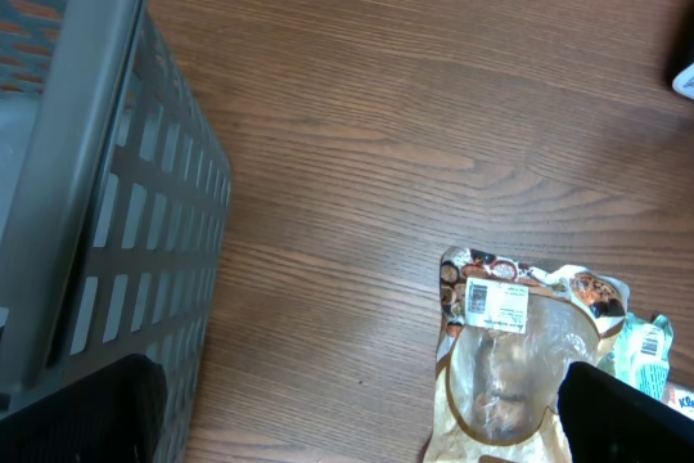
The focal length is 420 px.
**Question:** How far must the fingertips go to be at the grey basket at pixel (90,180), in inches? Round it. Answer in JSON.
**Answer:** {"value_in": 3}

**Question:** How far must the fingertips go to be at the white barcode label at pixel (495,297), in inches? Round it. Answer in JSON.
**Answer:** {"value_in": 11}

